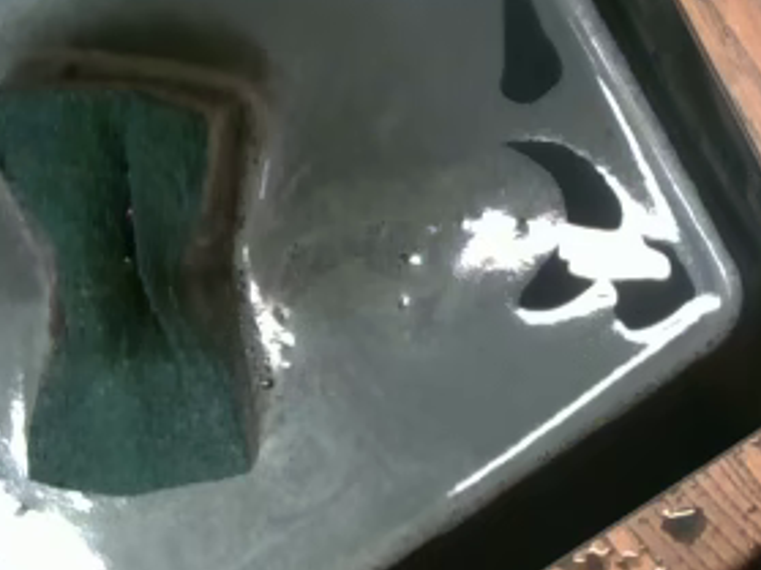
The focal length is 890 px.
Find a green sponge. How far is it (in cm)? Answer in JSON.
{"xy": [113, 154], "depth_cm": 17.9}
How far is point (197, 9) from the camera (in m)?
0.200
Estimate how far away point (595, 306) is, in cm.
23.8
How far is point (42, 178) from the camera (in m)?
0.177
